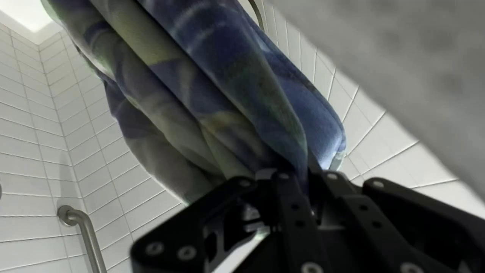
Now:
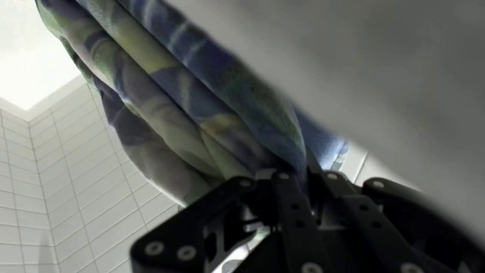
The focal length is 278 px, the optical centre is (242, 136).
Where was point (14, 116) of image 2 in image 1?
[23, 38]
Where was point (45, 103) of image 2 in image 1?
[53, 26]
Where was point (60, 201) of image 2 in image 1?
[75, 125]
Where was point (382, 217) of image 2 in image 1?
on the gripper
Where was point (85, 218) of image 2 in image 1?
[101, 144]
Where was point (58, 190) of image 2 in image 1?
[72, 115]
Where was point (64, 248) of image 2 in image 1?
[82, 170]
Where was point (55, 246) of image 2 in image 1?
[73, 167]
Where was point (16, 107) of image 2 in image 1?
[23, 27]
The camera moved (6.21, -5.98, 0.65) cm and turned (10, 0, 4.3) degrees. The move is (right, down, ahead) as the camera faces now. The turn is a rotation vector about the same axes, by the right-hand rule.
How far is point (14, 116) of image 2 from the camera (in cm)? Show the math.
Match in image 1: (23, 38)
Lens distortion: small
Corrected for the turn = (23, 38) rotated by (-10, 0, -4.3) degrees = (27, 106)
Disparity in x = 27 - 14 = 13 px
Pixels from centre = 27 - 242 = -215 px
Depth = (focal length * move right - pixels from centre * move ahead) / disparity = (278 * 6.21 - (-215) * 0.65) / 13 = (1726.38 - (-139.75)) / 13 = 1866.13 / 13 = 143.5 cm
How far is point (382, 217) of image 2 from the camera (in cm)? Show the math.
Match in image 1: it moves with the camera, so can't triangulate
Depth by eye ~ 9.2 cm
